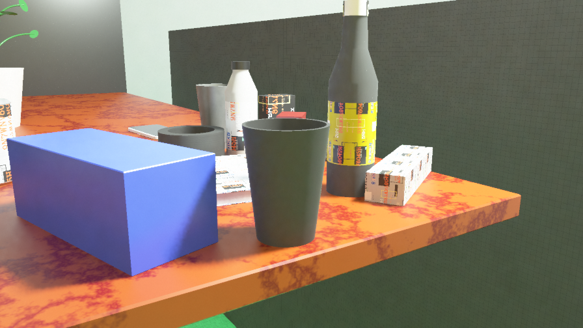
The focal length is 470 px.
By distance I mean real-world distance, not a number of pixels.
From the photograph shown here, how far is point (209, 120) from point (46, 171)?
0.42 metres

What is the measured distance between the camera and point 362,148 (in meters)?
0.56

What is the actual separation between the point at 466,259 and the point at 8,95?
105.7cm

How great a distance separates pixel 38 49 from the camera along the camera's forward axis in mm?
1859

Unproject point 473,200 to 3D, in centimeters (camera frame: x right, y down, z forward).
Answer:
(21.8, 4.4, 55.9)

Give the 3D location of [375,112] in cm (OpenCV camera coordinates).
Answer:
(10.0, -6.2, 56.0)

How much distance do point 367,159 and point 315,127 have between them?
139 mm

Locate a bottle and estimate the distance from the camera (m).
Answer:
(239, 106), 0.749 m

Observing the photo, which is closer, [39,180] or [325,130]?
[325,130]

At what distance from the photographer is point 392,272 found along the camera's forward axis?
3.668 ft

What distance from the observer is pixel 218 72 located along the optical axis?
1.76 metres

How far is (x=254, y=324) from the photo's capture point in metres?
1.79

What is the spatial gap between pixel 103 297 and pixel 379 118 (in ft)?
2.79

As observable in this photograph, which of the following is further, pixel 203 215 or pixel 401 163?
pixel 401 163

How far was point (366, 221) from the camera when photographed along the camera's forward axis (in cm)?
48.8

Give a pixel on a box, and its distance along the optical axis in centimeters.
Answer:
(398, 175), 53.1 centimeters

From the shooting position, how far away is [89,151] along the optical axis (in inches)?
16.44

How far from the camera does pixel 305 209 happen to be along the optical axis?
0.41m

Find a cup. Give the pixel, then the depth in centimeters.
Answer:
(285, 177), 39.9 centimeters
